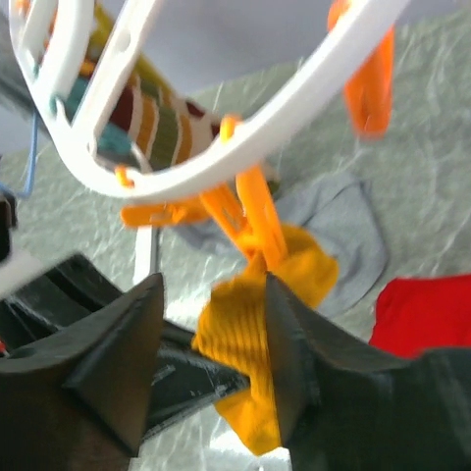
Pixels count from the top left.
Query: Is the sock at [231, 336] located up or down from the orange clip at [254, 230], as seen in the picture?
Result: down
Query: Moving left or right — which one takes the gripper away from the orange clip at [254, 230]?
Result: left
